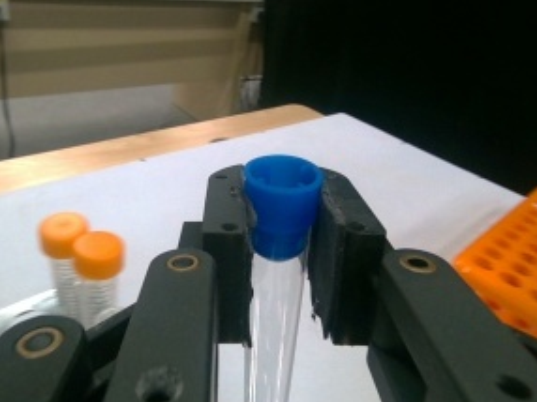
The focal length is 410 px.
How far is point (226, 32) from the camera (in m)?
1.852
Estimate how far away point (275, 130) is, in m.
0.624
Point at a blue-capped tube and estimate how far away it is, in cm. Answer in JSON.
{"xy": [286, 228], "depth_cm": 9.5}
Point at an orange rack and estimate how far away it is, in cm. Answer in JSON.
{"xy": [536, 293], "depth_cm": 30.8}
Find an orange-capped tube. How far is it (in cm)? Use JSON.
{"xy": [98, 247], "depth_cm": 17.0}
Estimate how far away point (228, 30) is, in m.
1.848
